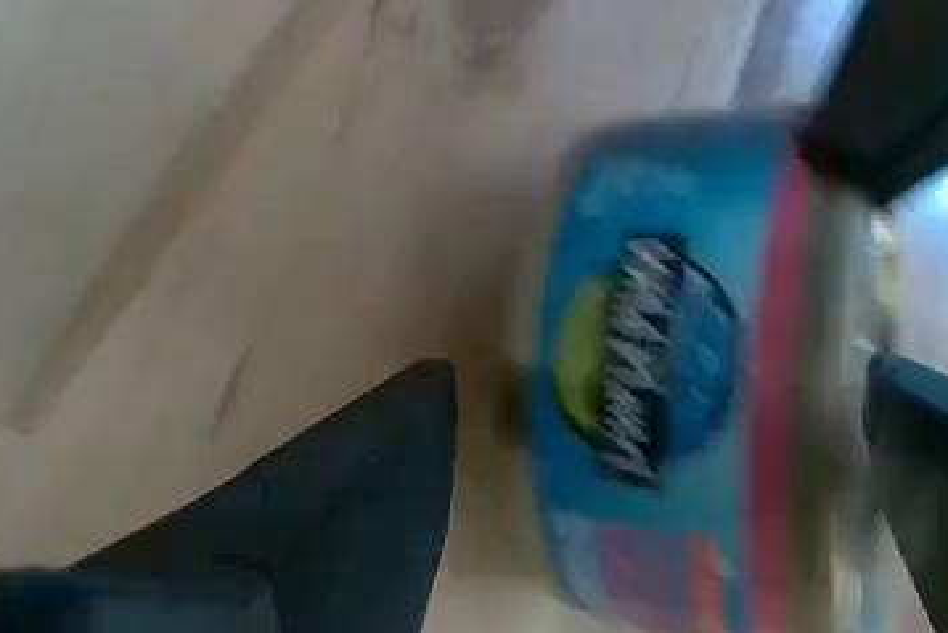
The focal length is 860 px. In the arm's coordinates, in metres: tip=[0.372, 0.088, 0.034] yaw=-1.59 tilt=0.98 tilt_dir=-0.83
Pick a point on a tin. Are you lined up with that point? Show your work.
Tin: at (695, 417)
Going straight down, the gripper lands at: (677, 390)
Error right in the image ≈ -0.004 m
Error up in the image ≈ -0.004 m
Image right, in the arm's axes = (cos(yaw), sin(yaw)) = (cos(-1.59), sin(-1.59)) = (-0.019, -1.000)
Image up, in the arm's axes = (-sin(yaw), cos(yaw)) = (1.000, -0.019)
Move = error right × image right + error up × image up = -0.004 × (-0.019, -1.000) + (-0.004) × (1.000, -0.019) = (-0.004, 0.004) m
Goal = tip + move = (0.372, 0.088) + (-0.004, 0.004) = (0.368, 0.092) m
Distance to move = √((-0.004)² + 0.004²) = 0.006 m
Lined up (within 0.02 m)? 0.006 < 0.02, so yes
